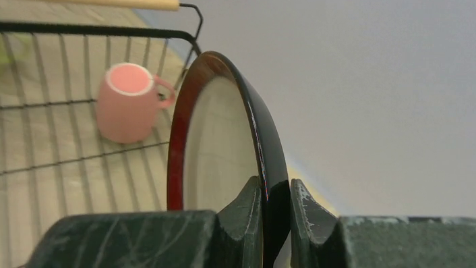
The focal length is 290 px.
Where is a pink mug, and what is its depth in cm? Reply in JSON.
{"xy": [129, 104], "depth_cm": 37.8}
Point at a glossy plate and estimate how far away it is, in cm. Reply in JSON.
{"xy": [224, 146], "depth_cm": 20.5}
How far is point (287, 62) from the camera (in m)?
0.502
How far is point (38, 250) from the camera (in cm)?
3.2
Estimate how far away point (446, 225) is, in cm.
3.3
